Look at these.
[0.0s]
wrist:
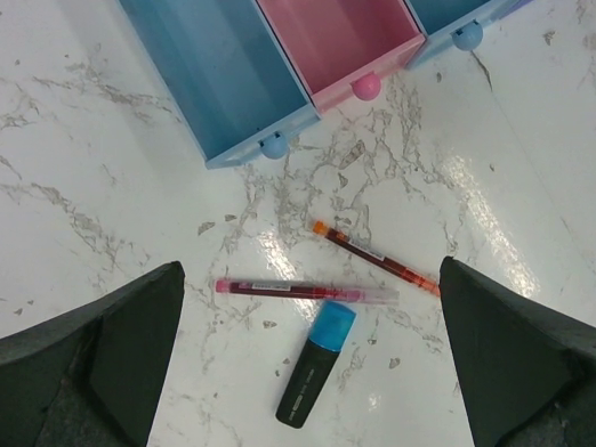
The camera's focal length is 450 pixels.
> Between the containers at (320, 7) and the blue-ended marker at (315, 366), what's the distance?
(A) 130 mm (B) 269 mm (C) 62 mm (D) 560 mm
B
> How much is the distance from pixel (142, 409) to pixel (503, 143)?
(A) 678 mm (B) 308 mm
B
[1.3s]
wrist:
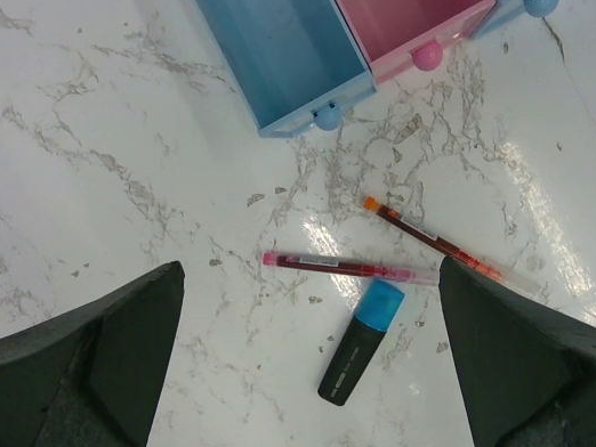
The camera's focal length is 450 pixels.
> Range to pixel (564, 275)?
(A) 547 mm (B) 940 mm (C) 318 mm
C
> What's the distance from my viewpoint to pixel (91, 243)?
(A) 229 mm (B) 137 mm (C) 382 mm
C
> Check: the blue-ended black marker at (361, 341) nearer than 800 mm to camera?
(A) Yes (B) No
A
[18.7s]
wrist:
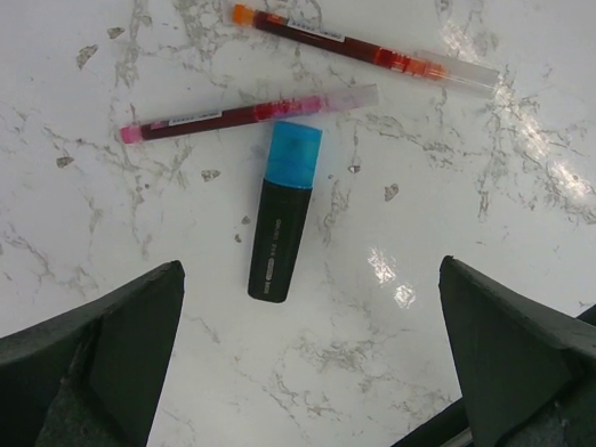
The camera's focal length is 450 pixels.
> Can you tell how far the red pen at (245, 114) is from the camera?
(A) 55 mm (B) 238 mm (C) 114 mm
B
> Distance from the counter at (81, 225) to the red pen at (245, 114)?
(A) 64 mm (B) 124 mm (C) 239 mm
B
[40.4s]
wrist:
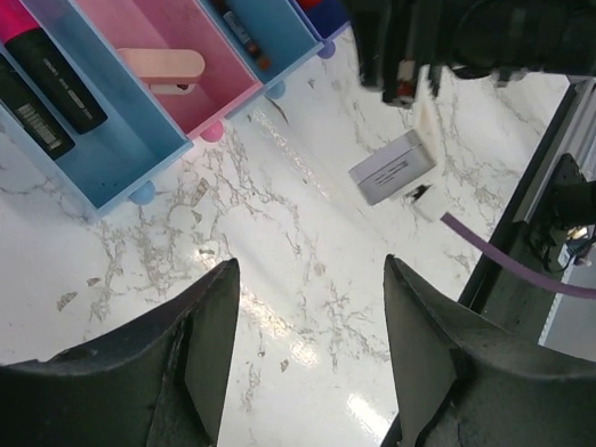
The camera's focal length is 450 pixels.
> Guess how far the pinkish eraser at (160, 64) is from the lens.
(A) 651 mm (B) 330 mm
B
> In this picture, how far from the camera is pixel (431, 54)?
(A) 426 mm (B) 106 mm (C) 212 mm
C
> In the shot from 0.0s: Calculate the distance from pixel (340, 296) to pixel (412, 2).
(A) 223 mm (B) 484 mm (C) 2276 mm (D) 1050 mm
A
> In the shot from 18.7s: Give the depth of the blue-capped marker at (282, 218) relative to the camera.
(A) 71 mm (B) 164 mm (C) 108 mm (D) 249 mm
D
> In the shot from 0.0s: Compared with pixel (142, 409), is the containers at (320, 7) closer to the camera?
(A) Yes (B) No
B
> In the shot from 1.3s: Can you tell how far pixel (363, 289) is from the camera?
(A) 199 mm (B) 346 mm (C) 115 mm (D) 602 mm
B
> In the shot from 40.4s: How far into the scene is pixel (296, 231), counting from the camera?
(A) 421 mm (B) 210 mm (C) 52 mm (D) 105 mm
A
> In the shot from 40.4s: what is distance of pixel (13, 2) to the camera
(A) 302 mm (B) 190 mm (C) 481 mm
A
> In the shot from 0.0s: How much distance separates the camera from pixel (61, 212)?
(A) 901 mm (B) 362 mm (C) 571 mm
B
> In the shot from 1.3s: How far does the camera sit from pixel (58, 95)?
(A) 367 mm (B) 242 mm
A
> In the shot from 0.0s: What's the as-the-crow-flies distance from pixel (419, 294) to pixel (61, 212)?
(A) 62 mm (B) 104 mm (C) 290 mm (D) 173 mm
C
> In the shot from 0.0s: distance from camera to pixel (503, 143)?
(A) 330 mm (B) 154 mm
A
